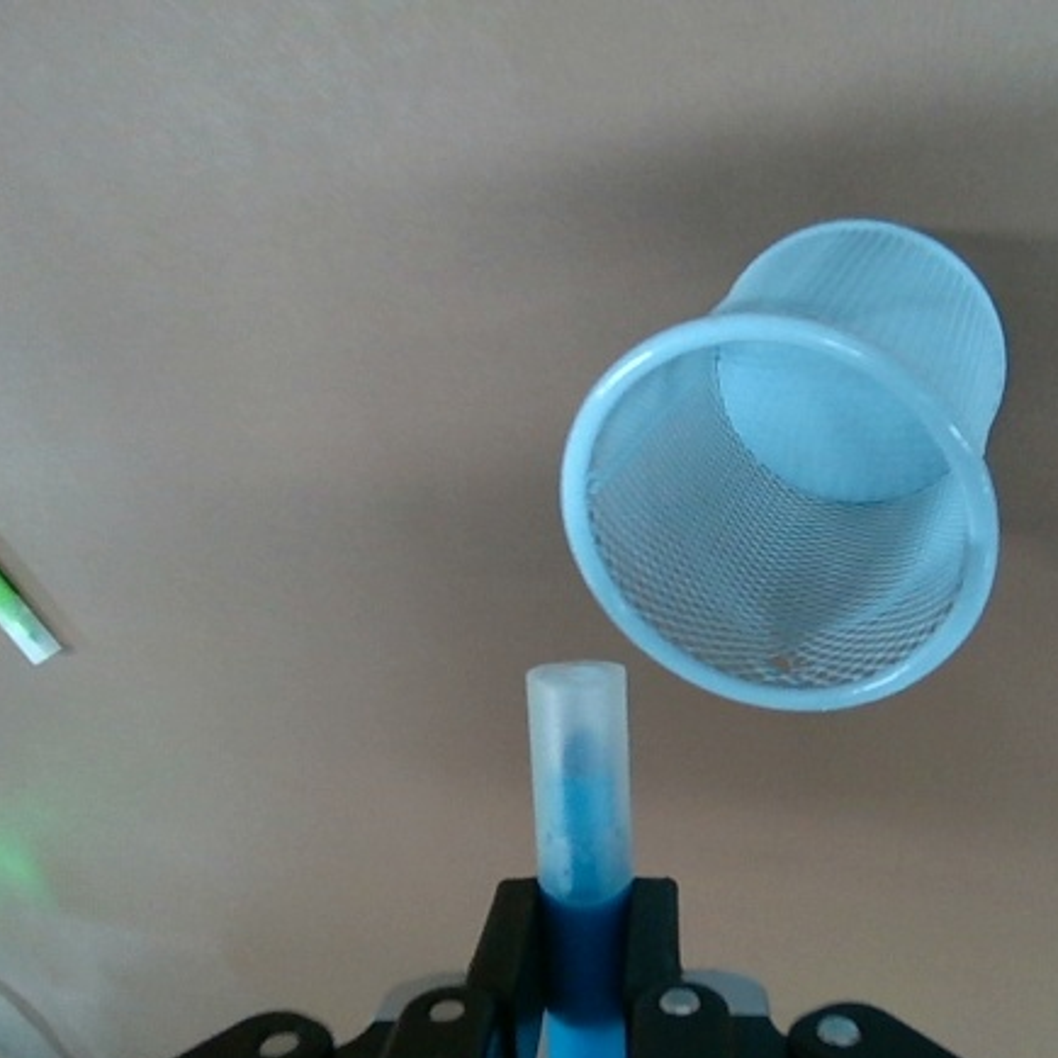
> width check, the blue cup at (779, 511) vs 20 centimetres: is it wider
no
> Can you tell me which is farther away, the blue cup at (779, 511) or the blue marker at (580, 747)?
blue cup
